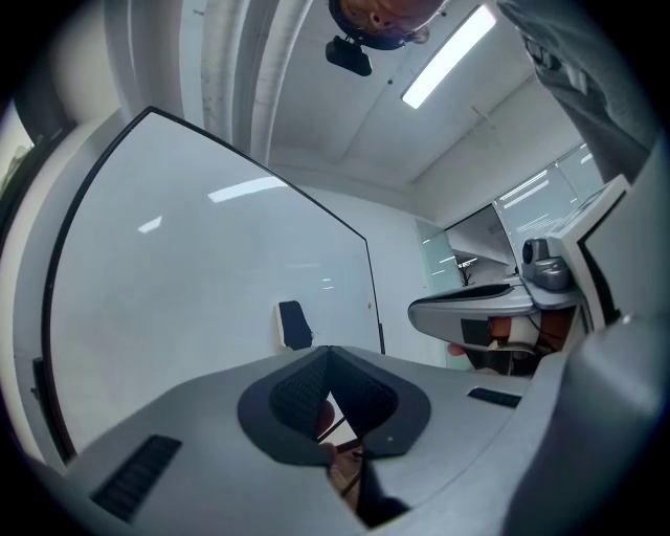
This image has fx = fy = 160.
Q: I'd like the distance from the camera to the surface at x=416, y=209. Measure in meters. No need to be exact.
A: approximately 2.4 metres
Q: I'd like the distance from the camera to the surface at x=464, y=221. Measure in meters. No need to be exact.
A: approximately 2.2 metres
Q: I'd like the distance from the camera to the surface at x=405, y=185. Measure in meters. No need to be exact.
A: approximately 2.5 metres
Q: I'd like the distance from the camera to the surface at x=469, y=221. Measure in meters. No need to be exact.
A: approximately 2.1 metres
Q: I'd like the distance from the camera to the surface at x=324, y=168. Measure in meters. No need to be exact.
A: approximately 1.9 metres
Q: I'd like the distance from the camera to the surface at x=193, y=305. Measure in meters. No need to be exact.
A: approximately 0.2 metres
